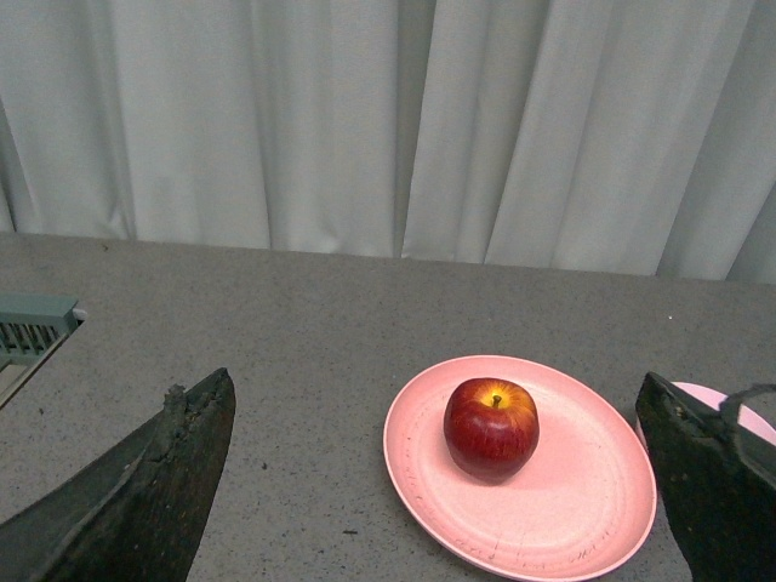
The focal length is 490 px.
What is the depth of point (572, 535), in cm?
37.2
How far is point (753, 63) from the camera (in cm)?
59.6
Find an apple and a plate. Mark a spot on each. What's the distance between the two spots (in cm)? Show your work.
Apple: pixel (491, 418), depth ≈ 37.6 cm
Plate: pixel (572, 515), depth ≈ 38.5 cm
Offset in the image plane ≈ 10.5 cm
Depth offset = 38.5 − 37.6 = 0.9 cm
Distance = √(offset in the image plane² + depth offset²) = √(10.5² + 0.9²) = 10.5 cm
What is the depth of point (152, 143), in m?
0.650
